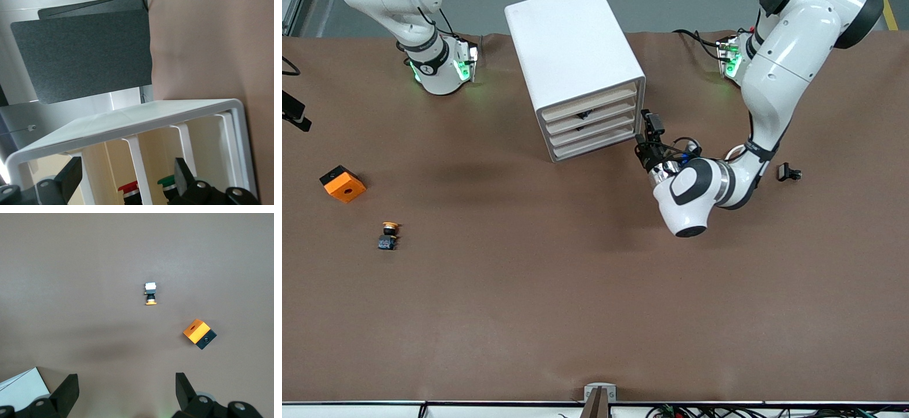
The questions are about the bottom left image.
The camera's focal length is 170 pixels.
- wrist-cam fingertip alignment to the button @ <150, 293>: 5.6 cm to the right, then 8.9 cm up.
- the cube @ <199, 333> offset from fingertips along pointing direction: 37.0 cm.
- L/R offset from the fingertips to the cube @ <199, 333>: 21.5 cm to the right.
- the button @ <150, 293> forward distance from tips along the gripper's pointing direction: 42.3 cm.
